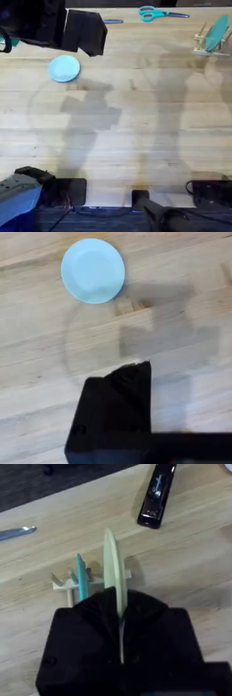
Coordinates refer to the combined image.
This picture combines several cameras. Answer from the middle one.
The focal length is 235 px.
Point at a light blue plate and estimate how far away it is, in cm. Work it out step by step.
Position in the image: (93, 270)
Opposite edges: (60, 271), (125, 271)
Size in pixels = 125 − 60 = 65 px
Physical size ≈ 11.6 cm
Distance from the camera = focal length × physical size ÷ size in pixels = 235 × 11.6 ÷ 65 = 41.9 cm
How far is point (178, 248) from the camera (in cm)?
43.9
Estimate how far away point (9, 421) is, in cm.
46.9
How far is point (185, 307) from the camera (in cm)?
45.7
